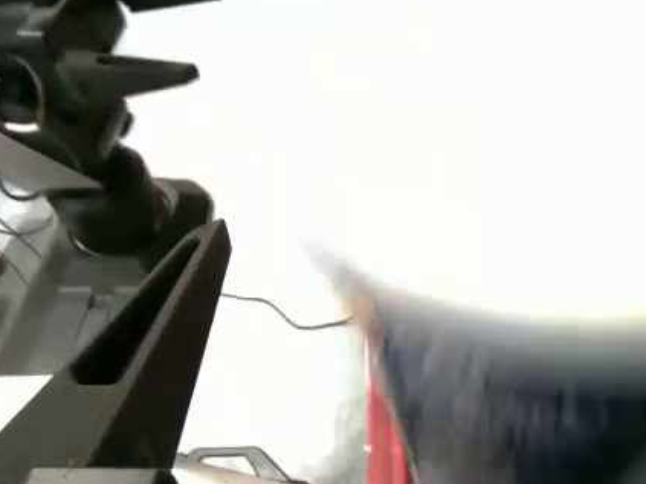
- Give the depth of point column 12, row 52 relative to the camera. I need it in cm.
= 32.5
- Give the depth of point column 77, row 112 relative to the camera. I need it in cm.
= 37.2
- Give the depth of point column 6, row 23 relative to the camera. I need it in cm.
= 33.0
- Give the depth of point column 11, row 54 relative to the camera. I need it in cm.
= 33.7
